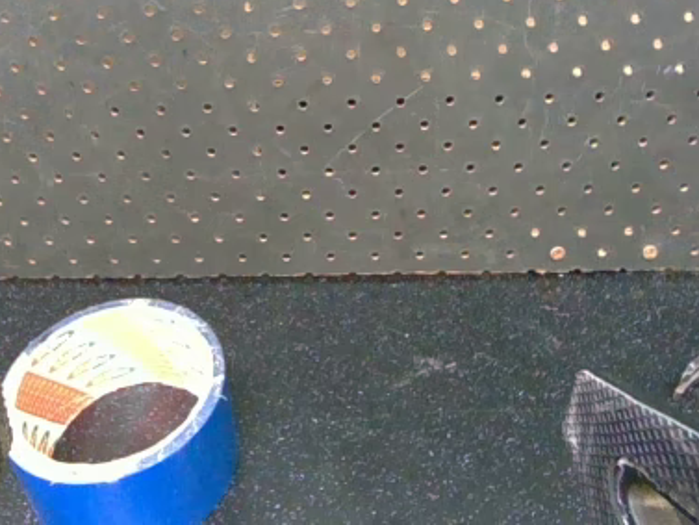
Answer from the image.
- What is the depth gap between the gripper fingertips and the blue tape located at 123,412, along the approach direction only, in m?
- Something like 0.128 m.
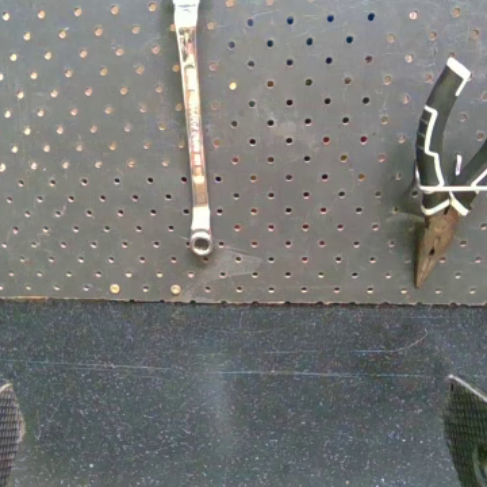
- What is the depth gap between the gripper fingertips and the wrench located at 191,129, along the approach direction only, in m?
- Something like 0.242 m.
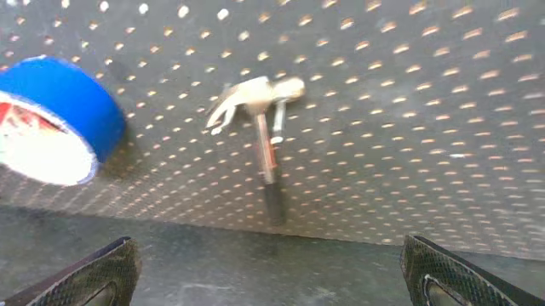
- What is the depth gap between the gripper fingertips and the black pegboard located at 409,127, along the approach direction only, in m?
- Something like 0.137 m.
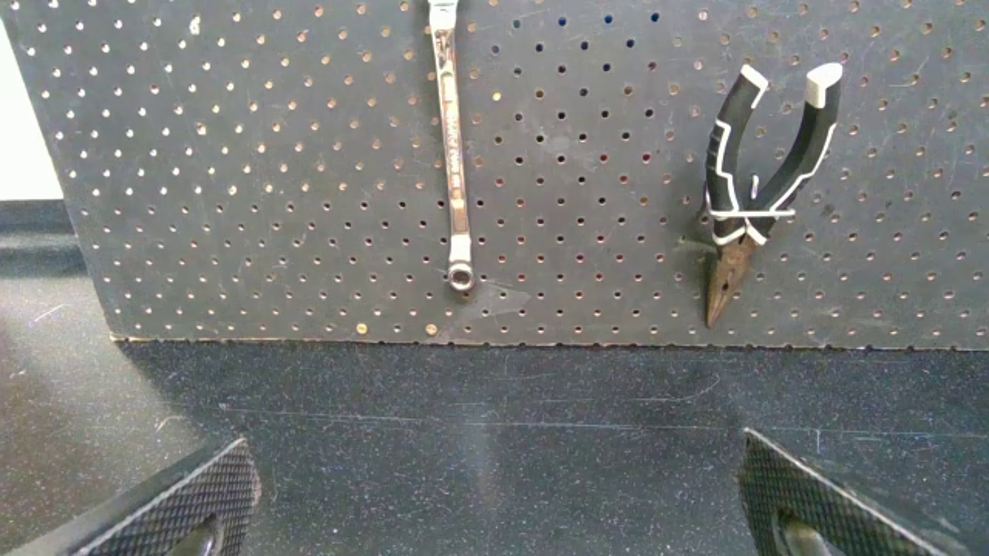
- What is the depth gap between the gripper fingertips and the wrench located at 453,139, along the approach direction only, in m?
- Something like 0.242 m.
